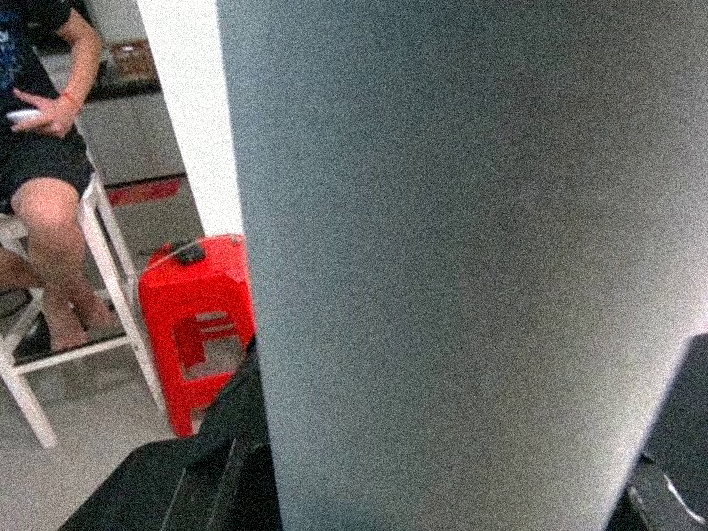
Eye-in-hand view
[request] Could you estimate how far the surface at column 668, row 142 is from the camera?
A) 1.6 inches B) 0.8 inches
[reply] A)
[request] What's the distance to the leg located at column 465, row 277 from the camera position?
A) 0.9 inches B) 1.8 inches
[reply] B)
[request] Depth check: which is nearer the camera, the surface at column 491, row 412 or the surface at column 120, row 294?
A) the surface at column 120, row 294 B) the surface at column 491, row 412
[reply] B)
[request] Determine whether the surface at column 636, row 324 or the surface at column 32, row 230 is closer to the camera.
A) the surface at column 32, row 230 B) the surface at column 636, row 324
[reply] B)
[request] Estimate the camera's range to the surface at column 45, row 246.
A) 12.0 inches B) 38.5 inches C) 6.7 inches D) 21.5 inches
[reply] B)
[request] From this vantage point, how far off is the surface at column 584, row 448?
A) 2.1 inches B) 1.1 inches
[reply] A)
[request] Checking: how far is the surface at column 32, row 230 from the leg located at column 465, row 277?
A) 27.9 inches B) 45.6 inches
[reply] B)
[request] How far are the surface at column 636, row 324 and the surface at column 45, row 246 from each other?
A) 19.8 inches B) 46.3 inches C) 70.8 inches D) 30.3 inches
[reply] B)
